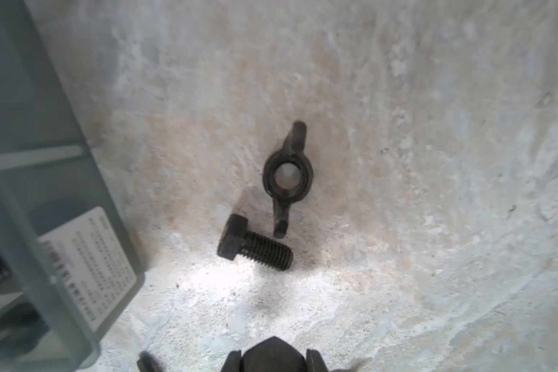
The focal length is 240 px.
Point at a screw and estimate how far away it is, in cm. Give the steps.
Position in the image: (241, 241)
Opposite edges: (222, 233), (292, 259)
Apparent size = √((292 - 222)² + (259 - 233)²) = 75 px
Physical size ≈ 3.2 cm
Distance = focal length × physical size / apparent size = 240 × 3.2 / 75 = 10.2 cm
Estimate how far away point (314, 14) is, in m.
0.08
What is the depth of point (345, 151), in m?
0.10
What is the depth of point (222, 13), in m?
0.08
